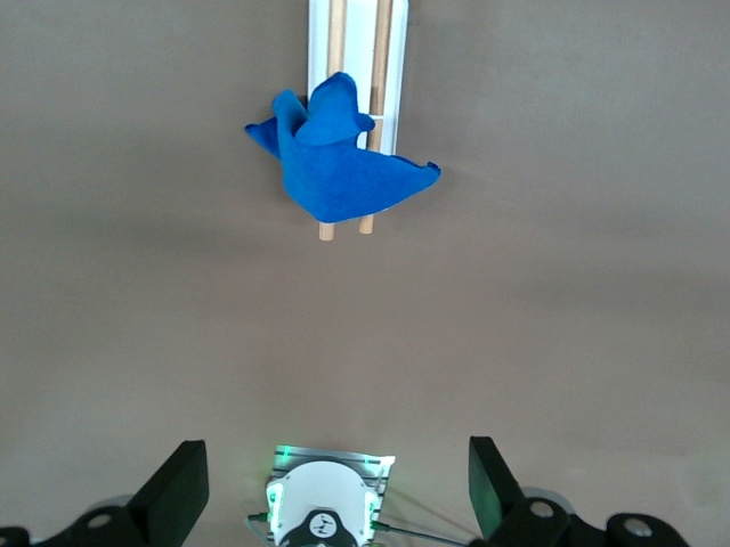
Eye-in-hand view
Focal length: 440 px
Input: What's the z-distance of the spot at (260, 34) from the camera?
Output: around 19.2 inches
Input: Tell me which of the spot at (610, 464) and the spot at (224, 255) sits nearer to the lens.
Output: the spot at (224, 255)
Input: Camera distance of the spot at (683, 454)?
Output: around 29.8 inches
